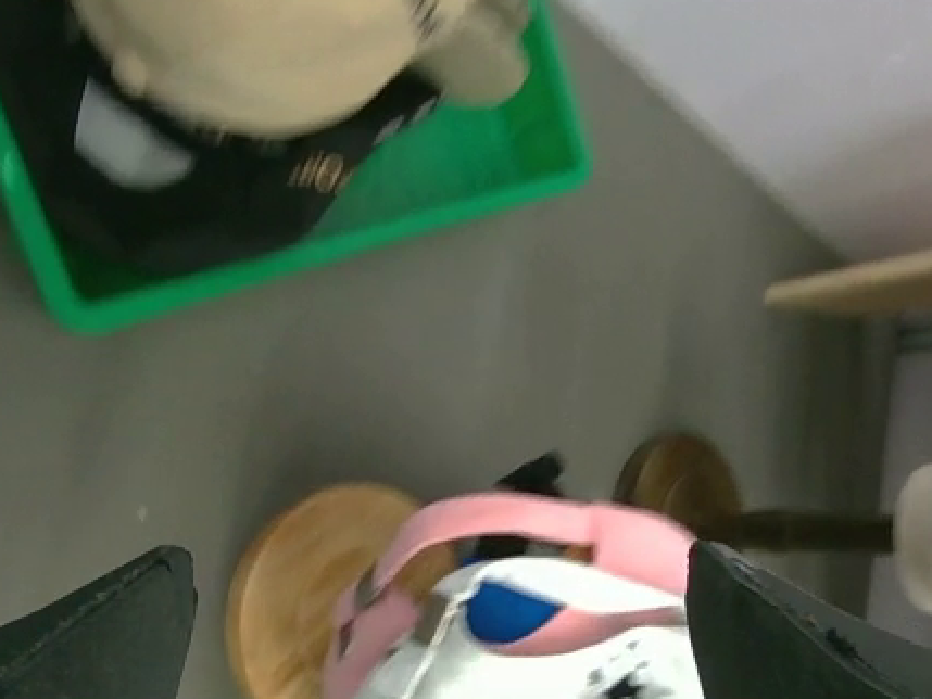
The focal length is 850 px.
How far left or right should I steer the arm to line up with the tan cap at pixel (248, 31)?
left by 7.5 centimetres

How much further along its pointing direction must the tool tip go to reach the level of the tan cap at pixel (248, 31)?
approximately 25.6 centimetres

